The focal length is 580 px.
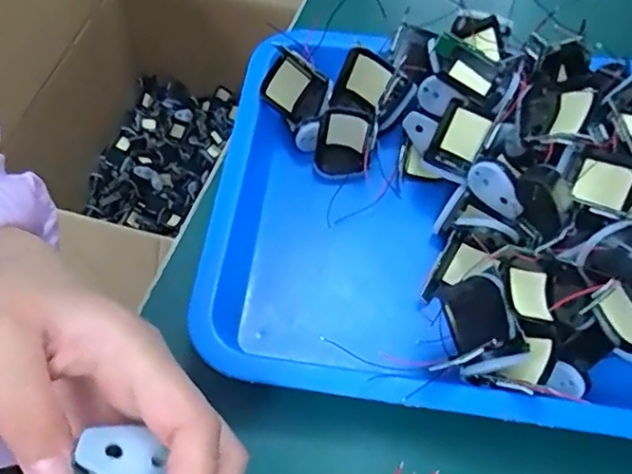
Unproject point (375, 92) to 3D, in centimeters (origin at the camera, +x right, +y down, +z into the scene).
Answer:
(3.6, -9.0, 39.0)

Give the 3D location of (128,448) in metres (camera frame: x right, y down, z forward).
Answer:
(-0.060, 0.067, 0.172)

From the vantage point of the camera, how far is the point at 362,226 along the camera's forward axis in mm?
369

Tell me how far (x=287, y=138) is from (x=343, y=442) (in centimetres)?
21.0

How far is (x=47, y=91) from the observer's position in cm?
117.2

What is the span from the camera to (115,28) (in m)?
1.128

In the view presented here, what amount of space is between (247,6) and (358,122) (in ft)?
2.503

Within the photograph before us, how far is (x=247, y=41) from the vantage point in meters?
1.101

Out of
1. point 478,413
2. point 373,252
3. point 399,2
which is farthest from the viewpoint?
point 399,2

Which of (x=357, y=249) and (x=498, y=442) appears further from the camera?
(x=357, y=249)

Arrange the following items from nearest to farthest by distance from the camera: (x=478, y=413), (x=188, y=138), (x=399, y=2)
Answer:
1. (x=478, y=413)
2. (x=399, y=2)
3. (x=188, y=138)

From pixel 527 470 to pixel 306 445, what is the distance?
11.1 cm

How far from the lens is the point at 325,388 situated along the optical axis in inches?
11.06

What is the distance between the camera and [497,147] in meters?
0.372

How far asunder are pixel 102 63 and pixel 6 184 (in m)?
0.937

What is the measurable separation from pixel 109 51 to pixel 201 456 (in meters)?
1.131

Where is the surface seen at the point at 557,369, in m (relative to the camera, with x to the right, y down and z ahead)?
(0.117, 0.067, 0.291)

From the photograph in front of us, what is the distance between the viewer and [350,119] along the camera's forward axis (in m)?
0.373

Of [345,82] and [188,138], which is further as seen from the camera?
[188,138]

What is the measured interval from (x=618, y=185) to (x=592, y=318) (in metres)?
0.082

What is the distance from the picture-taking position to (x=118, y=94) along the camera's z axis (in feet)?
3.837

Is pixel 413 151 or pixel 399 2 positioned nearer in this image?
pixel 413 151

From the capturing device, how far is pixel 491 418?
0.278 meters
